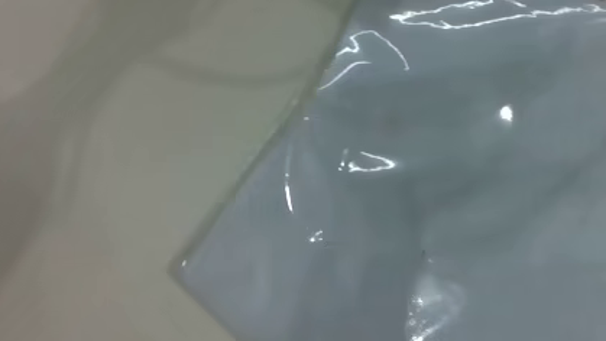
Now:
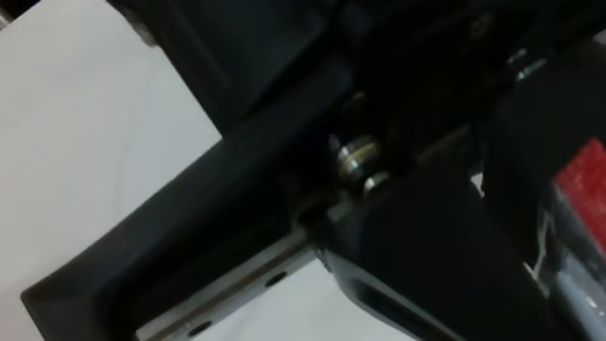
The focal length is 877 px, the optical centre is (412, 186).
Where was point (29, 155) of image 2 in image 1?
out of view
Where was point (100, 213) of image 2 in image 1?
[4, 80]
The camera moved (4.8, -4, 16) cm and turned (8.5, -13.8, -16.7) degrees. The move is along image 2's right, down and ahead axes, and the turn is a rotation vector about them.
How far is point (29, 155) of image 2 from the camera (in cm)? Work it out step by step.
In image 1: out of view, so can't triangulate
Depth by eye ≈ 44.5 cm
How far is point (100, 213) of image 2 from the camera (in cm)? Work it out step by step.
In image 1: (4, 80)
Lens distortion: small
With the camera's turn undone = (4, 80) rotated by (-8.5, 13.8, 16.7) degrees = (265, 138)
Disparity in x = 265 − 100 = 165 px
Pixels from centre = 265 − 412 = -147 px
Depth = (focal length × move right − pixels from centre × move ahead) / disparity = (877 × 4.8 − (-147) × 16) / 165 = (4209.6 − (-2352)) / 165 = 6561.6 / 165 = 39.8 cm
